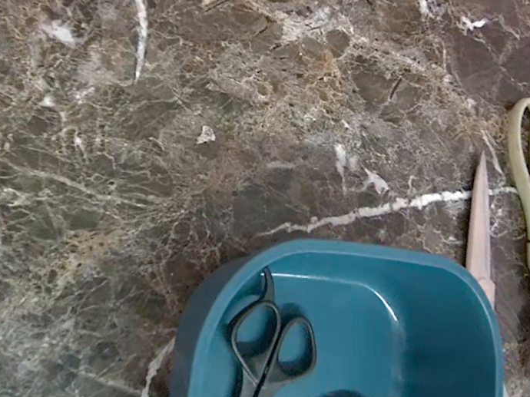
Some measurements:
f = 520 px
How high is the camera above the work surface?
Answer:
25.5 cm.
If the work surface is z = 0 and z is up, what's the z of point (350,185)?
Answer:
0.0 cm.
